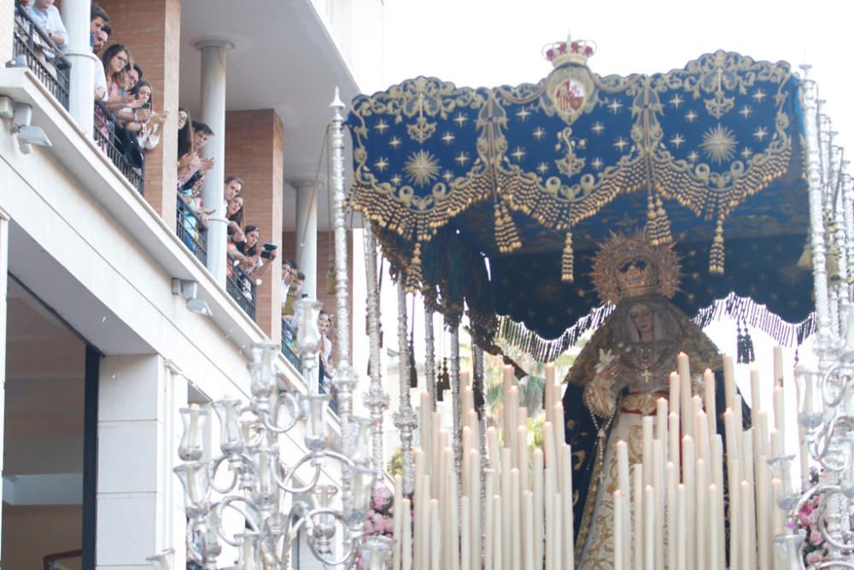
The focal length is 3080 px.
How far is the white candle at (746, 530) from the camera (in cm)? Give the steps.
Edge pixels: (748, 481), (745, 569)
Actual size ≈ 40.2 cm
Size in the image = √((748 − 745)² + (569 − 481)²) = 88 px
Depth = focal length × actual size / size in the image = 3080 × 40.2 / 88 = 1407.0 cm
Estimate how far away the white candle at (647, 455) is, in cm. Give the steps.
Edge pixels: (648, 415), (647, 485)
Actual size ≈ 32.6 cm
Size in the image = √((648 − 647)² + (485 − 415)²) = 70 px
Depth = focal length × actual size / size in the image = 3080 × 32.6 / 70 = 1434.4 cm
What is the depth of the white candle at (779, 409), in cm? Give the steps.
Edge pixels: (778, 385), (779, 432)
Actual size ≈ 22.2 cm
Size in the image = √((779 − 778)² + (432 − 385)²) = 47 px
Depth = focal length × actual size / size in the image = 3080 × 22.2 / 47 = 1454.8 cm
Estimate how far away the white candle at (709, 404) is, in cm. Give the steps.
Edge pixels: (709, 368), (711, 430)
Actual size ≈ 29.7 cm
Size in the image = √((711 − 709)² + (430 − 368)²) = 62 px
Depth = focal length × actual size / size in the image = 3080 × 29.7 / 62 = 1475.4 cm
